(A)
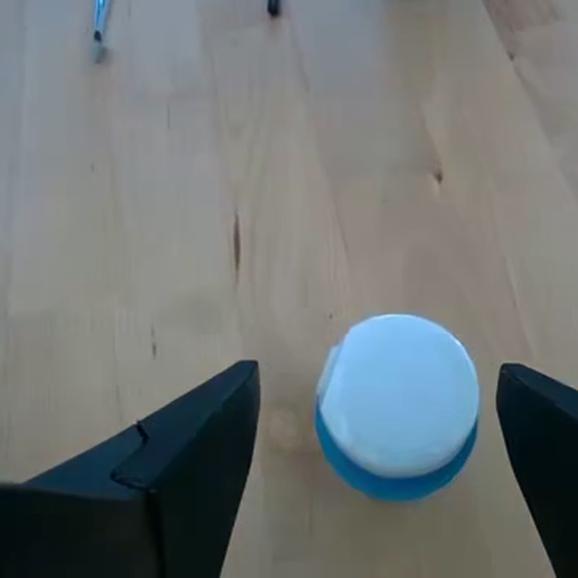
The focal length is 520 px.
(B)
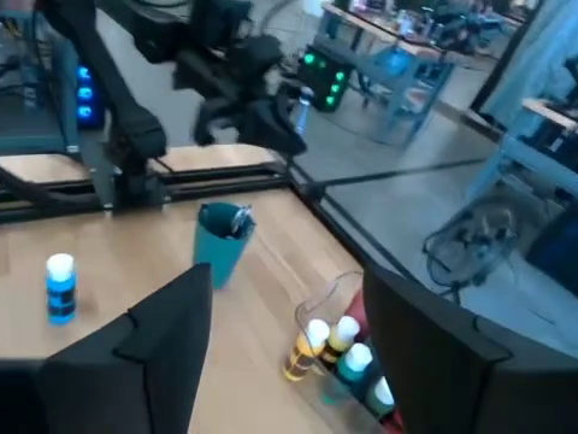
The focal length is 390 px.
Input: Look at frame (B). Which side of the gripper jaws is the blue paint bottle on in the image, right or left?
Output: left
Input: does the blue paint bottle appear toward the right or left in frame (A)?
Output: right
